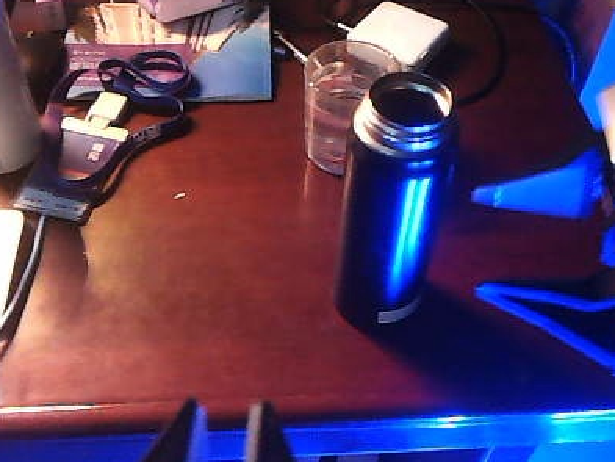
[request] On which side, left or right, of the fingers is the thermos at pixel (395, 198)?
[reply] right
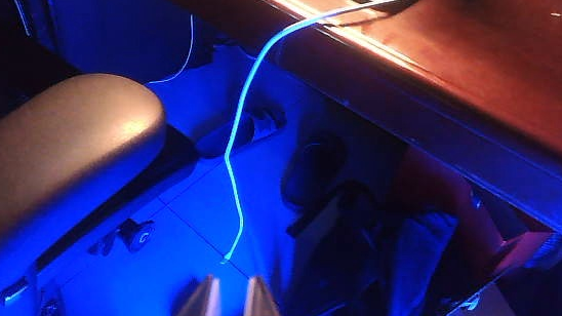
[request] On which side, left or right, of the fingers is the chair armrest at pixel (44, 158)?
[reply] left
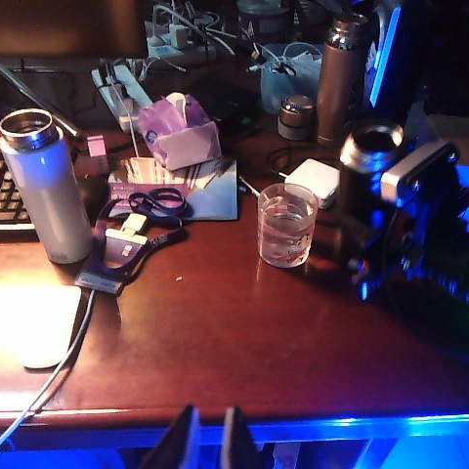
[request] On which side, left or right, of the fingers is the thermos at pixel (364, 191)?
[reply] right
